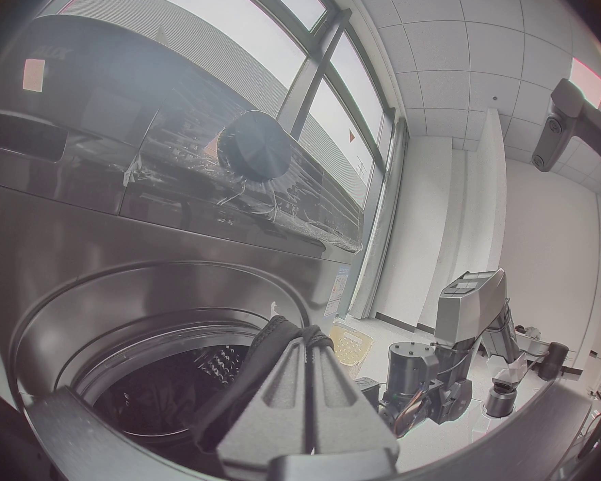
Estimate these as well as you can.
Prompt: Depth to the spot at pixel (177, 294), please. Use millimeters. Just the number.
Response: 120

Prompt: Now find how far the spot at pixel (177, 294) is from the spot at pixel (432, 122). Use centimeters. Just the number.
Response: 307.7

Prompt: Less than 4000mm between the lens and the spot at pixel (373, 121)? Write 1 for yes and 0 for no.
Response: 1

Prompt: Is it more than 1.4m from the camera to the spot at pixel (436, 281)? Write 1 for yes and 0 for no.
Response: 1

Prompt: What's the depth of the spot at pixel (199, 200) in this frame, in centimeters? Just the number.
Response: 11.0

